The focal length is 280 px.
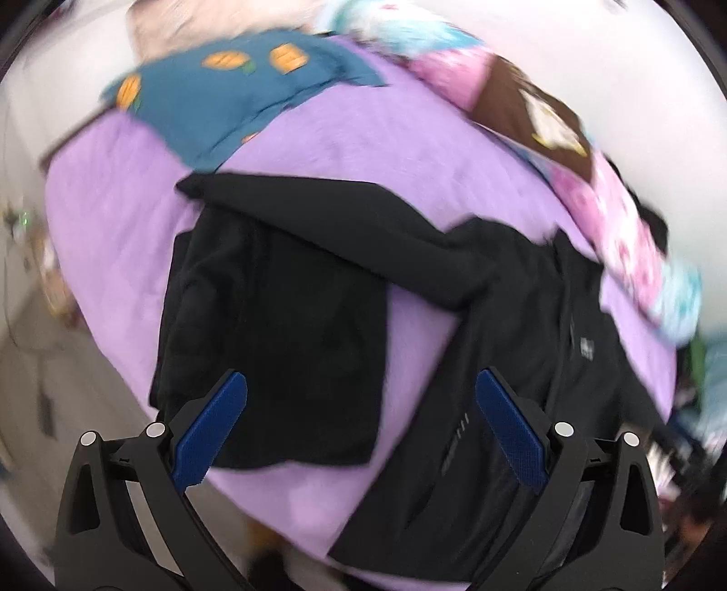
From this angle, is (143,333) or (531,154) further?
(531,154)

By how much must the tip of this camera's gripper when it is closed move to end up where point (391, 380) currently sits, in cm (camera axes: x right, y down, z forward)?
(4.4, 7.9, 24.8)

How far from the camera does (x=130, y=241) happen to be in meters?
0.321

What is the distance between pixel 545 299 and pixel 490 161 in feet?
1.265

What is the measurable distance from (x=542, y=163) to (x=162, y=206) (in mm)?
931

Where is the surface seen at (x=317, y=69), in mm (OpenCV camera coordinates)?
(-100, -539, 495)

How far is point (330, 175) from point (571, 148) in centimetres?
72.3

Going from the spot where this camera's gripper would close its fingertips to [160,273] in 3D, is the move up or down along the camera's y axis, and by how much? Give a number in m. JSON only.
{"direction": "up", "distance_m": 0.070}

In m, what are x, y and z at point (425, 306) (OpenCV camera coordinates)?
(0.102, 0.012, 0.428)

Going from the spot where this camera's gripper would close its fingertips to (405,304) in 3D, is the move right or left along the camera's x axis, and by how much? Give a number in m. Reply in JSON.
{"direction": "right", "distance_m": 0.068}

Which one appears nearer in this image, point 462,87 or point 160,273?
point 160,273

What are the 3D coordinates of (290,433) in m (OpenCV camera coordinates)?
(-0.085, 0.164, 0.307)

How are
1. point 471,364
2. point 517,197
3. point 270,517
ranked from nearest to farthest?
point 270,517 → point 471,364 → point 517,197

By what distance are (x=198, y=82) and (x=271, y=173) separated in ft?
0.852

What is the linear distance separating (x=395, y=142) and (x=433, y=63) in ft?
1.418

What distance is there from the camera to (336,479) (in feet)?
0.999

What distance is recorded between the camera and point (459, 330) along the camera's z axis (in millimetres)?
413

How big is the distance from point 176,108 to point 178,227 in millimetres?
254

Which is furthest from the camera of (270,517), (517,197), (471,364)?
(517,197)

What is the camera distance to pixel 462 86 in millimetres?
623

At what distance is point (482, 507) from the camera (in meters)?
0.319

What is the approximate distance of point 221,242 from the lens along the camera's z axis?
333 mm

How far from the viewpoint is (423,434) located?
349 millimetres

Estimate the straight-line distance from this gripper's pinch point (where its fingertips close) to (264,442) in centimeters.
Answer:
24.5

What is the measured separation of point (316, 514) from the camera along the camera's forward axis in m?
0.283

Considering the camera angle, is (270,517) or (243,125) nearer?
(270,517)

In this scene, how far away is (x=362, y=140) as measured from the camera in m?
0.503
